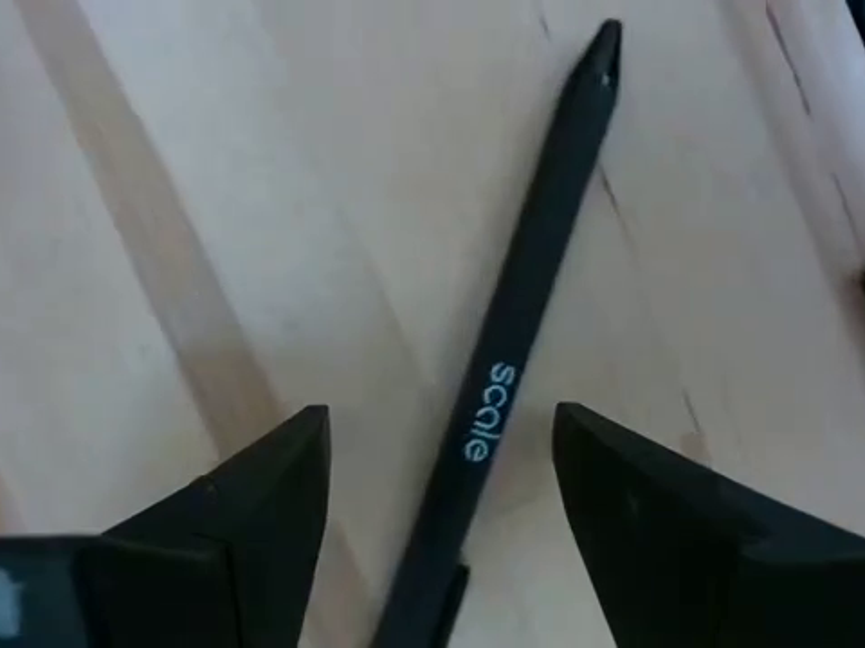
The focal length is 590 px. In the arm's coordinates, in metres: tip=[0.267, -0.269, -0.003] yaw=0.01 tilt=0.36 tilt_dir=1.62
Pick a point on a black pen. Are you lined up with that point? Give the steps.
Black pen: at (429, 585)
Spot straight below the gripper: (448, 431)
Error right in the picture ≈ -0.003 m
Error up in the picture ≈ -0.030 m
Picture right, in the arm's axes = (cos(yaw), sin(yaw)) = (cos(0.01), sin(0.01)) = (1.000, 0.010)
Picture up, in the arm's axes = (-sin(yaw), cos(yaw)) = (-0.010, 1.000)
Move = error right × picture right + error up × picture up = -0.003 × (1.000, 0.010) + (-0.030) × (-0.010, 1.000) = (-0.003, -0.030) m
Goal = tip + move = (0.267, -0.269) + (-0.003, -0.030) = (0.264, -0.299) m
Distance to move = √((-0.003)² + (-0.030)²) = 0.030 m
Lined up (within 0.02 m)? 0.030 ≥ 0.02, so no
